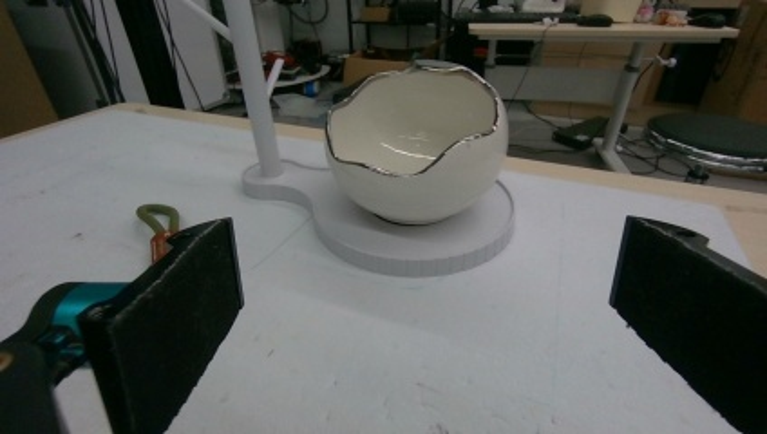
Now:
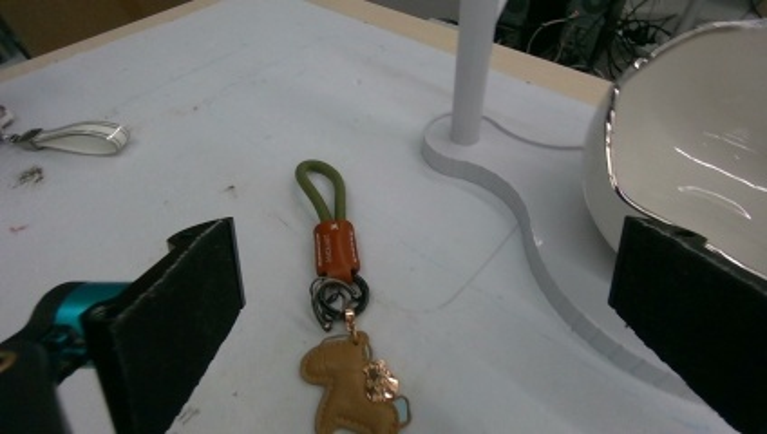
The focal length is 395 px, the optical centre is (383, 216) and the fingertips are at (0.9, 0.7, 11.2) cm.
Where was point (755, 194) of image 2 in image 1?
[433, 163]
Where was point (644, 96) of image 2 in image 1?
[353, 119]
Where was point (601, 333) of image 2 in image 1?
[366, 255]
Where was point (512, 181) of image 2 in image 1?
[302, 189]
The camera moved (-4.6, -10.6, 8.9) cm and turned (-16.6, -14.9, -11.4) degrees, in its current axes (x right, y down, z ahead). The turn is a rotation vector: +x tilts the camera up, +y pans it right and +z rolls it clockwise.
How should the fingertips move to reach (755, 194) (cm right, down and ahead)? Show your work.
Match in image 1: (433, 163)
Lens distortion: small
Corrected for the turn = (433, 163) rotated by (16.6, 14.9, 11.4) degrees = (577, 54)
Disparity in x = 577 - 755 = -178 px
Pixels from centre = 577 - 383 = 194 px
Depth = (focal length * move right - pixels from centre * move ahead) / disparity = (395 * (-4.6) - 194 * 8.9) / (-178) = (-1817 - 1726.6) / (-178) = -3543.6 / (-178) = 19.9 cm
Right of the camera ~ 18.9 cm
Down from the camera ~ -1.1 cm
From the fingertips = (right, down, depth) - fingertips = (18.9, -1.1, 19.9) - (0.9, 0.7, 11.2) = (18.0, -1.8, 8.7) cm
Between the fingers? no
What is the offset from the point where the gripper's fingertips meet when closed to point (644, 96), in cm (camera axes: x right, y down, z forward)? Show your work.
Match in image 1: (353, 119)
Lens distortion: small
Corrected for the turn = (353, 119) rotated by (16.6, 14.9, 11.4) degrees = (495, -13)
Disparity in x = 495 - 644 = -149 px
Pixels from centre = 495 - 383 = 112 px
Depth = (focal length * move right - pixels from centre * move ahead) / disparity = (395 * (-4.6) - 112 * 8.9) / (-149) = (-1817 - 996.8) / (-149) = -2813.8 / (-149) = 18.9 cm
Right of the camera ~ 12.7 cm
Down from the camera ~ -5.8 cm
From the fingertips = (right, down, depth) - fingertips = (12.7, -5.8, 18.9) - (0.9, 0.7, 11.2) = (11.8, -6.5, 7.7) cm
Between the fingers? no
